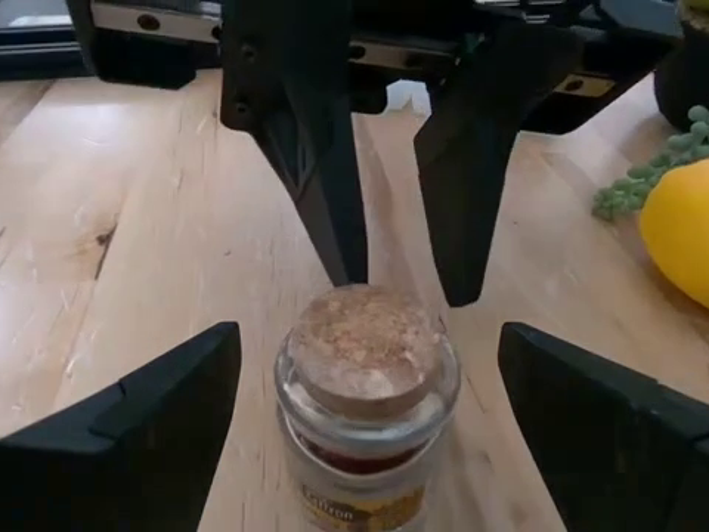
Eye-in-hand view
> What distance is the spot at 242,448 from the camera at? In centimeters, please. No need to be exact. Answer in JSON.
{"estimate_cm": 14}
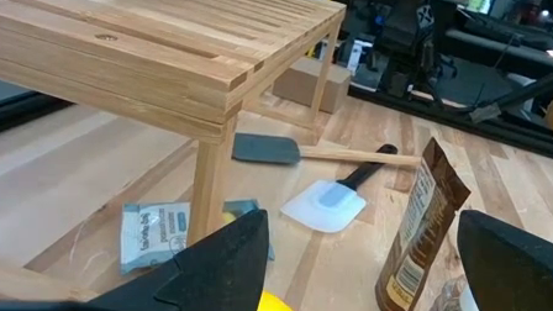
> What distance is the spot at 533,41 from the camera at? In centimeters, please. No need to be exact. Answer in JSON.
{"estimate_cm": 106}
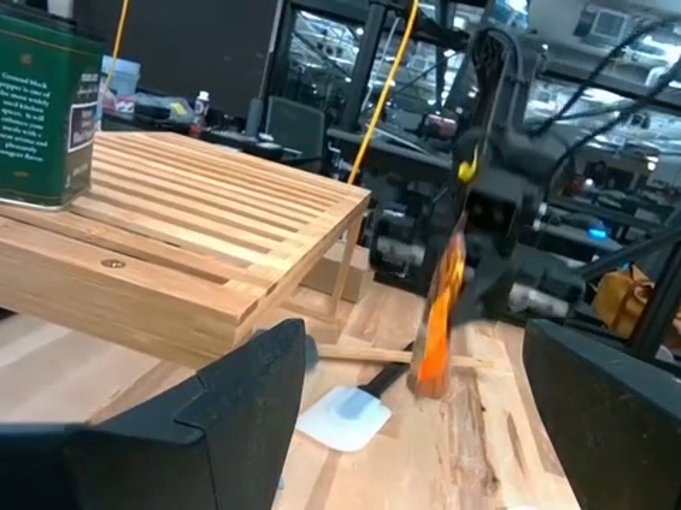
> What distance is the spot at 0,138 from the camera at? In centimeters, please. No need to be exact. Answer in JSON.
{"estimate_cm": 20}
